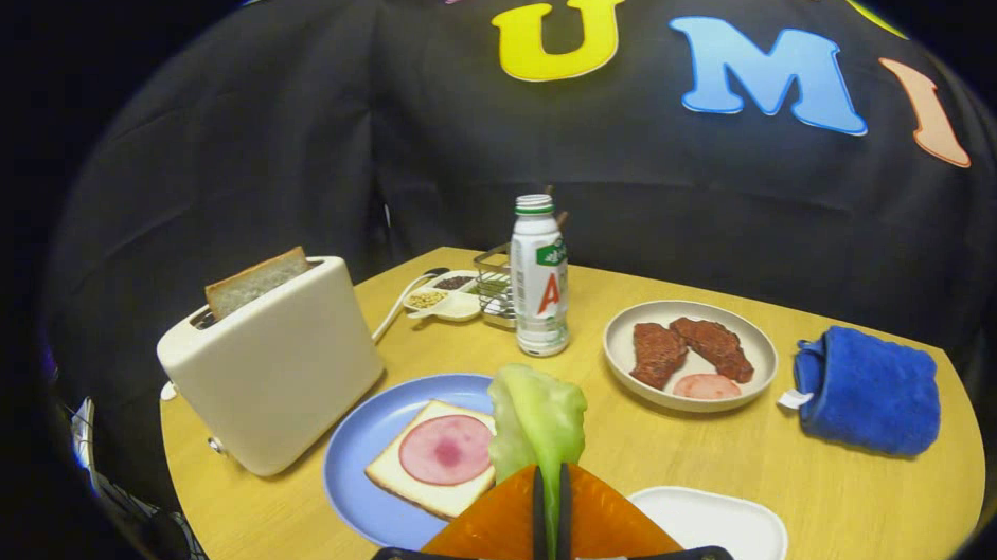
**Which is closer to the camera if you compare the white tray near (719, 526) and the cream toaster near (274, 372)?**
The white tray is nearer the lens.

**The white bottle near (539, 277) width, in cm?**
Maybe 5.9 centimeters.

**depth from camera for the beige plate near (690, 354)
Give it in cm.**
Looks like 38.1 centimeters.

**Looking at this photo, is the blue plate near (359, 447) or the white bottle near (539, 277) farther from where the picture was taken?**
The white bottle is further.

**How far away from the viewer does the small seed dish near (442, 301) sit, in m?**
About 0.514 meters.

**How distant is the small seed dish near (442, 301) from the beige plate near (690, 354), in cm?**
I'd say 36.9 centimeters.

